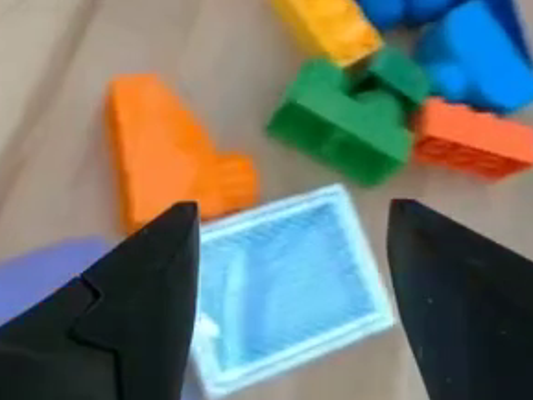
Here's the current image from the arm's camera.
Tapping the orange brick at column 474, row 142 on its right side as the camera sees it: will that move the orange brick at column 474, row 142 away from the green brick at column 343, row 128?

No

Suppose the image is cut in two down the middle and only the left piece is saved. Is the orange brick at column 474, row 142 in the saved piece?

No

